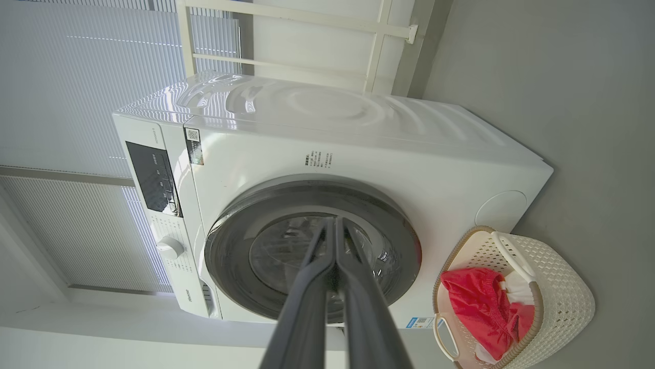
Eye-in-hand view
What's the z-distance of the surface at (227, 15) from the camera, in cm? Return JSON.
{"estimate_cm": 102.6}
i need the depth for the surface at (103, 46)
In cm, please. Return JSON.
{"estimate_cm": 111.2}
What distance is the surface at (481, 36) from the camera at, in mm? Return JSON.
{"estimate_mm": 745}
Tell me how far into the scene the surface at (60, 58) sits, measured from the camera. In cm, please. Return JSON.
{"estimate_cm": 111.1}
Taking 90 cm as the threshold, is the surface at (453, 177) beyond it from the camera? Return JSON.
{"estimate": false}
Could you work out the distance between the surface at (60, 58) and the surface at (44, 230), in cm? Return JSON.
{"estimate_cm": 128.2}
